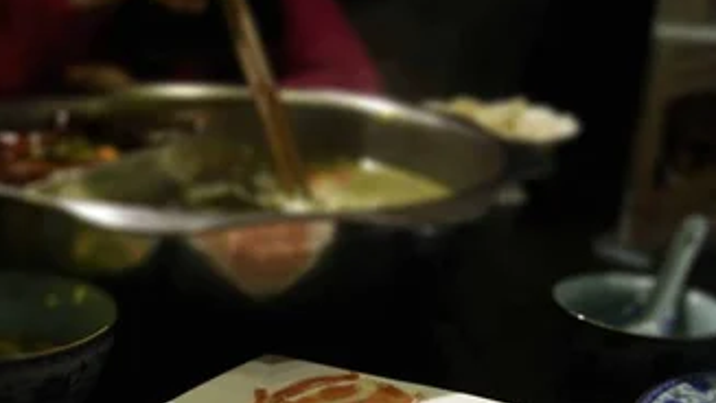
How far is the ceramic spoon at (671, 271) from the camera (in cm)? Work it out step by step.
Edges: (706, 215), (645, 334)
Physical span across the line of sight ≈ 7.8 cm
Span in pixels = √((706 − 645)² + (334 − 215)²) = 134 px
Focal length ≈ 1000 px
Distance = focal length × physical span / span in pixels = 1000 × 7.8 / 134 = 58.2 cm
